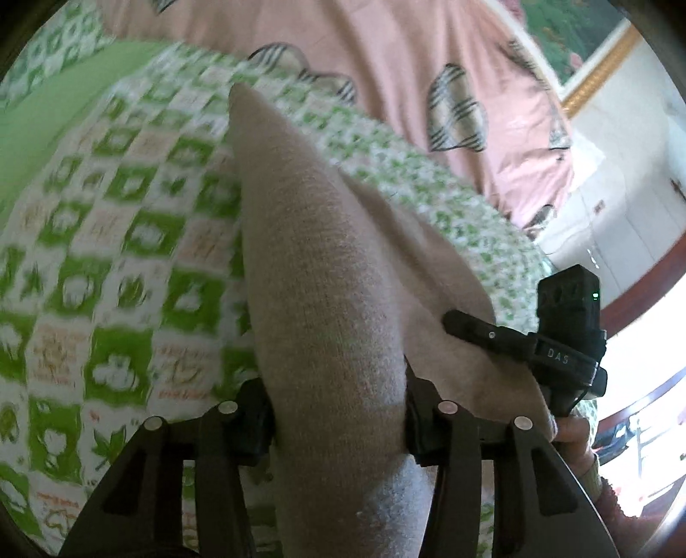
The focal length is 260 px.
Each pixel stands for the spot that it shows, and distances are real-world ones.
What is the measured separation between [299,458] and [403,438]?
0.116 feet

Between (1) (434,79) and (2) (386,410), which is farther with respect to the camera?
(1) (434,79)

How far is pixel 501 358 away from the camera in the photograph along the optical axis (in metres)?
0.173

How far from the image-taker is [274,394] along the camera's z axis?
85 mm

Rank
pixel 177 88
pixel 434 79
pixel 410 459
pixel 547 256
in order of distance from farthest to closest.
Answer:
1. pixel 547 256
2. pixel 434 79
3. pixel 177 88
4. pixel 410 459

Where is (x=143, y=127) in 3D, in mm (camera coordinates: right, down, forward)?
(-186, -154, 167)

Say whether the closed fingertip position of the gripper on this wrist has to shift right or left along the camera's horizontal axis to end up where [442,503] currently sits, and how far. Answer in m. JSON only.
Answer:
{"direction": "right", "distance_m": 0.025}

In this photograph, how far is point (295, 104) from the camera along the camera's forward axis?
1.005 feet

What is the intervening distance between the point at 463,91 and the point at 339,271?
51.6cm

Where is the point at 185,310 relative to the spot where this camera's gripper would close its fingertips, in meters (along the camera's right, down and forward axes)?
(-0.092, -0.021, 0.010)

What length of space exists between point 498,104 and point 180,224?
0.632m

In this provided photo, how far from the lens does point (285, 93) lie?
0.994ft

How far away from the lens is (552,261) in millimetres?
1278

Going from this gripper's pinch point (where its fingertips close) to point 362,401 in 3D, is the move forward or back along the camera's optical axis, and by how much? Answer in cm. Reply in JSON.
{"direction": "back", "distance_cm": 5.3}

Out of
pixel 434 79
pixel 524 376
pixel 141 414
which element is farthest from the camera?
pixel 434 79

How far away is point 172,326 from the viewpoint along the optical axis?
5.19 inches

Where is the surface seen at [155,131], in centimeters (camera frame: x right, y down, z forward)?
(-17.3, -14.9, 17.4)

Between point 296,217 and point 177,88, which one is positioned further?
point 177,88

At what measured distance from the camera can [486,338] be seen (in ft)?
0.567

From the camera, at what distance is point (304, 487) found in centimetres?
7.0

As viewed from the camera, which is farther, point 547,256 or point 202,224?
point 547,256

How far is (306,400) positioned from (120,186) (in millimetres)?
205

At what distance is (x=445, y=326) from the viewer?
194 mm

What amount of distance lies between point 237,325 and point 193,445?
0.099m

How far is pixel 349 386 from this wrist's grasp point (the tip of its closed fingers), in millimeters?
52

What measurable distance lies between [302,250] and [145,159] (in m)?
0.191

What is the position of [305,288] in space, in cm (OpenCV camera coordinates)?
(-1.1, 0.0, 9.1)
